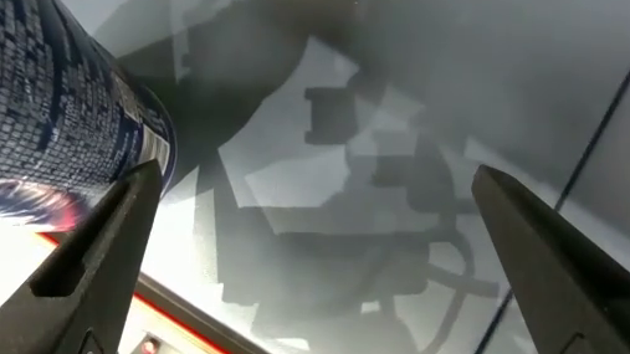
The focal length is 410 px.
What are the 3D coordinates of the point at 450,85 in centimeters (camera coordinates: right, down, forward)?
(6.7, -4.6, 21.0)

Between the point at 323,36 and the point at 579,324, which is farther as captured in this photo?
the point at 323,36

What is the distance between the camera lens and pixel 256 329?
7.07 inches

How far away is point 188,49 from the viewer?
7.77 inches

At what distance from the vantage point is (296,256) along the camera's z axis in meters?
0.187

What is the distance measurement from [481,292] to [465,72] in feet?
0.352

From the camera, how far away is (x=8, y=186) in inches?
3.09

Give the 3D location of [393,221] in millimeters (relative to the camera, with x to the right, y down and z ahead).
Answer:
(36, 21, 195)

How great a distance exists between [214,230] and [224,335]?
0.047 meters

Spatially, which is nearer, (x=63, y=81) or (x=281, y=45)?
(x=63, y=81)

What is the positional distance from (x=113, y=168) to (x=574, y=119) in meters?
0.214

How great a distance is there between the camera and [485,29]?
217mm

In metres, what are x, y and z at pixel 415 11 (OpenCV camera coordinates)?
(0.051, -0.084, 0.214)

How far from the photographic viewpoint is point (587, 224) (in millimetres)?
206

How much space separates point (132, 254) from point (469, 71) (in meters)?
0.181

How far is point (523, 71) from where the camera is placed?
0.708ft

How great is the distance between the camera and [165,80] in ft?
0.636

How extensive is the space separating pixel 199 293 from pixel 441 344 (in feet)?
0.365

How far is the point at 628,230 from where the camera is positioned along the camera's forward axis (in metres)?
0.208

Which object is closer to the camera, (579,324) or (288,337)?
(579,324)

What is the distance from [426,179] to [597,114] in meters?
0.096
